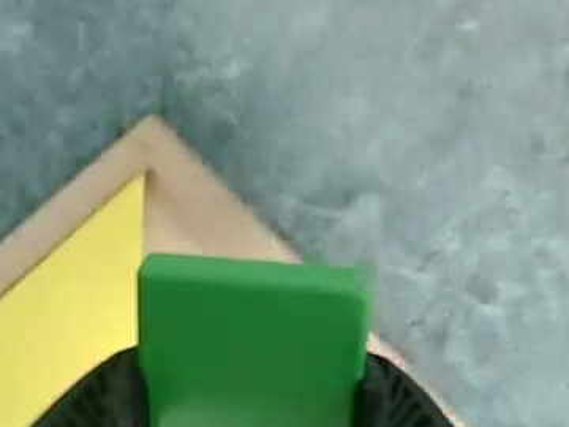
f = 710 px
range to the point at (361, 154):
0.20 m
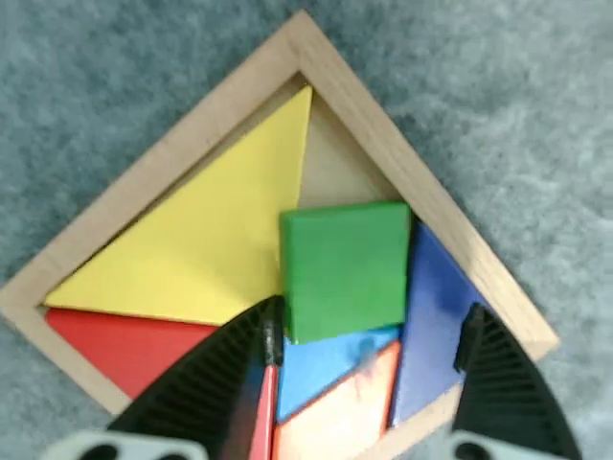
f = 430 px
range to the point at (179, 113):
0.12 m
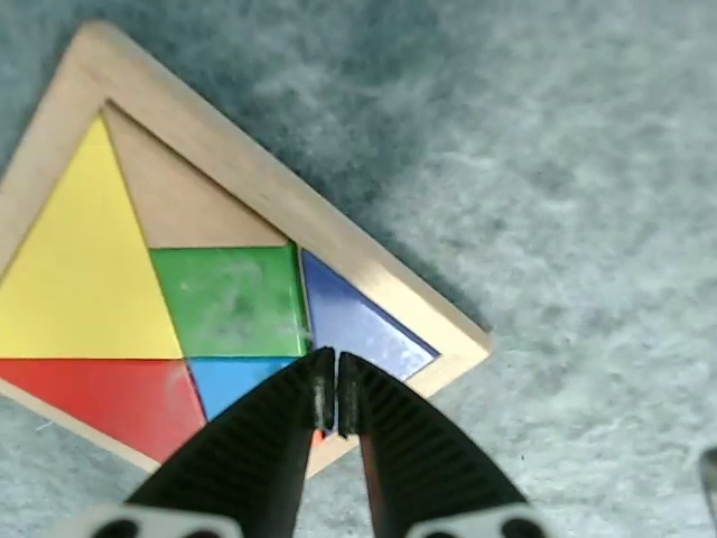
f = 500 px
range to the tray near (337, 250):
0.12 m
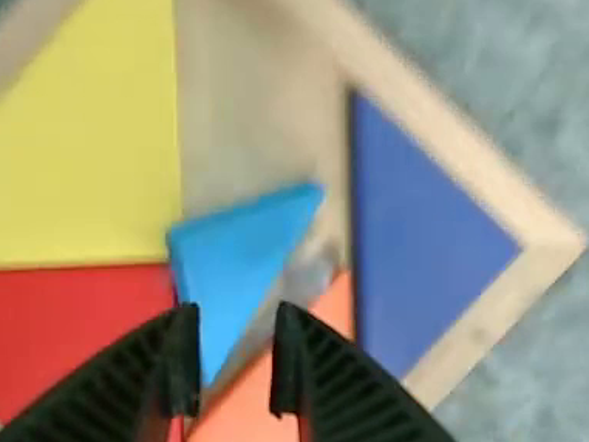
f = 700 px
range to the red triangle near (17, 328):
0.14 m
